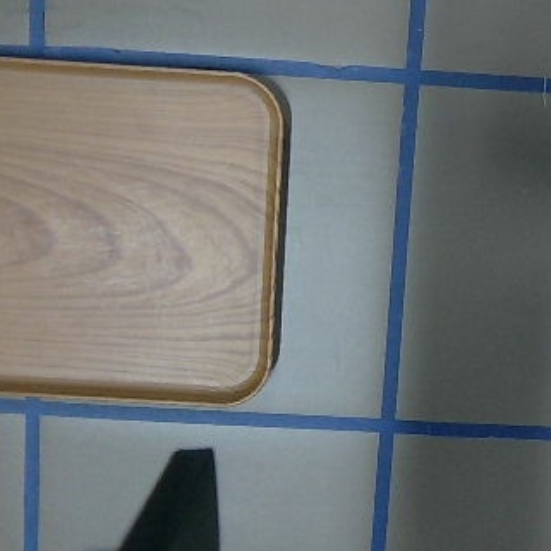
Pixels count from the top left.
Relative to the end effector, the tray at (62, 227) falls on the left.
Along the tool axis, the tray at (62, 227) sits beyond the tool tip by 0.36 m.
